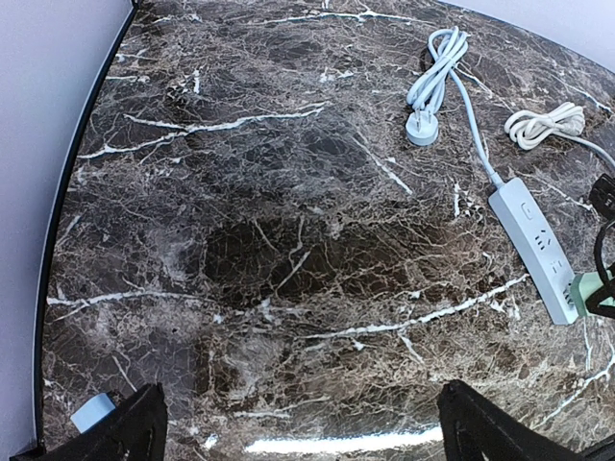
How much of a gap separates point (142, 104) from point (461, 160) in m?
0.372

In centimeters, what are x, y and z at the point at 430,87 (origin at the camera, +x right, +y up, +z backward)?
(14.6, 16.1, -32.6)

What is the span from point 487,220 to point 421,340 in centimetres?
15.1

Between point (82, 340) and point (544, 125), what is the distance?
58.6cm

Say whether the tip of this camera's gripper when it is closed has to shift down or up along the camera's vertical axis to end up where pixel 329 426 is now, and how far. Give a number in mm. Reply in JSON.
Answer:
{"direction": "down", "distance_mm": 115}

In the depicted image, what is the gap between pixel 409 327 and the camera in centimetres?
28.1

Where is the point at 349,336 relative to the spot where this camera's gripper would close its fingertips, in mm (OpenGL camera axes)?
(41, -38, -183)

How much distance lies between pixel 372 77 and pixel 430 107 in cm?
8.3

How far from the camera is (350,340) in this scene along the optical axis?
0.275 m

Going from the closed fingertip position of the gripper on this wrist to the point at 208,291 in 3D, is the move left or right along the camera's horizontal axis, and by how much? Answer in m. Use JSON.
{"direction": "left", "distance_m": 0.083}

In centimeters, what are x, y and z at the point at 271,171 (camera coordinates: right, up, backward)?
(-2.8, 5.8, -31.7)

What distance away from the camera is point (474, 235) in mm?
312

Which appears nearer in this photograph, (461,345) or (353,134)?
(461,345)

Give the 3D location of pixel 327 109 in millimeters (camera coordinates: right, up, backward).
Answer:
(30, 133, -343)

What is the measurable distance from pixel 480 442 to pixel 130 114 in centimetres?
40.5

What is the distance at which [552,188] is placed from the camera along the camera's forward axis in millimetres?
341

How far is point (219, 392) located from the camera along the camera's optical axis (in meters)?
0.254

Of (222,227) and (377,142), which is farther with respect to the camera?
(377,142)

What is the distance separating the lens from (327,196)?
31.3 cm

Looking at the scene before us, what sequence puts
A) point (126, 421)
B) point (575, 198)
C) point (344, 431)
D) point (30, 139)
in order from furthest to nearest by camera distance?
point (575, 198) → point (30, 139) → point (344, 431) → point (126, 421)

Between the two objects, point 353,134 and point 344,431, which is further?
point 353,134

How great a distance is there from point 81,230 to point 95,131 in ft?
0.400

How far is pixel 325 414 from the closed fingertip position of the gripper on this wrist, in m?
0.193

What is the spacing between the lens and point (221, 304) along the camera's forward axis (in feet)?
0.907

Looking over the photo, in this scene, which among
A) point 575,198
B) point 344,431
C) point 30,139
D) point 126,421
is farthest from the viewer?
point 575,198

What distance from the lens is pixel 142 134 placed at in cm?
32.1

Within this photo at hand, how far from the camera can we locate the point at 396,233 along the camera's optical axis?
1.007ft
